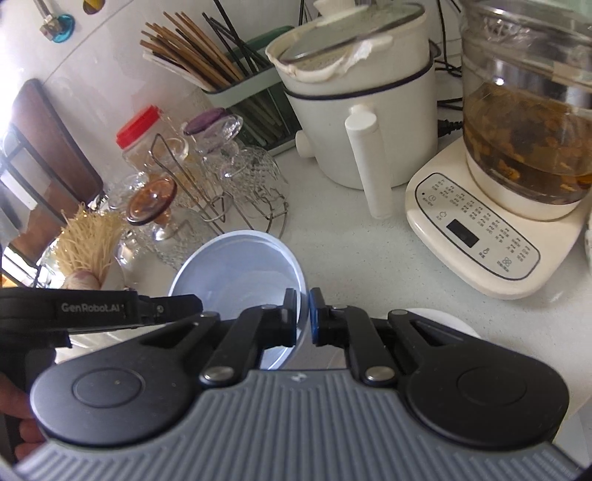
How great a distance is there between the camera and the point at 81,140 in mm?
391

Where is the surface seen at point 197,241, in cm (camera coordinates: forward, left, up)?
(25.9, 10.2, -1.4)

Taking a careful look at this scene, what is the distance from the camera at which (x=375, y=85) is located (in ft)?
0.668

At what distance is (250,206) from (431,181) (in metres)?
0.229

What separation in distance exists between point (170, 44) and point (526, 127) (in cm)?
40.4

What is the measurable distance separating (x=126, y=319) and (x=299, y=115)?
0.252m

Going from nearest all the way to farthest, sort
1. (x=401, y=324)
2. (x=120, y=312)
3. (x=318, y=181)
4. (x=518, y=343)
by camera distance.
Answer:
(x=401, y=324)
(x=120, y=312)
(x=518, y=343)
(x=318, y=181)

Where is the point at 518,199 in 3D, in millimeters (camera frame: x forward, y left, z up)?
(178, -187, 24)

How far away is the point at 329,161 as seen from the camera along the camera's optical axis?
310 millimetres

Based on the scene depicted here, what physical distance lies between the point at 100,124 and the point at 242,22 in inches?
12.59

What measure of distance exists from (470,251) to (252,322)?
0.191 metres

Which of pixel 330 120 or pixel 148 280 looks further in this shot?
pixel 148 280

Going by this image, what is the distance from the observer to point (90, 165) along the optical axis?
39.5 cm

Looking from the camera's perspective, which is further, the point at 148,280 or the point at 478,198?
the point at 148,280

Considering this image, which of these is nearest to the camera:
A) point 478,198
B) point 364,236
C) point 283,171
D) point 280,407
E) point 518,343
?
point 280,407

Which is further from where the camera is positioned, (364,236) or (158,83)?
(158,83)

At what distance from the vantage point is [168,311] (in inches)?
6.37

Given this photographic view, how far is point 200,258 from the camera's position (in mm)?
190

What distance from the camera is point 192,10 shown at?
12.15 inches

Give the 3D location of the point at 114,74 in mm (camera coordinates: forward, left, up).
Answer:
(339, 323, 265)

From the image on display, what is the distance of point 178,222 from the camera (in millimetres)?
247

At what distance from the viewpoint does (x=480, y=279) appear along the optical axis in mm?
178

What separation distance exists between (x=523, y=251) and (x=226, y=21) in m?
0.475
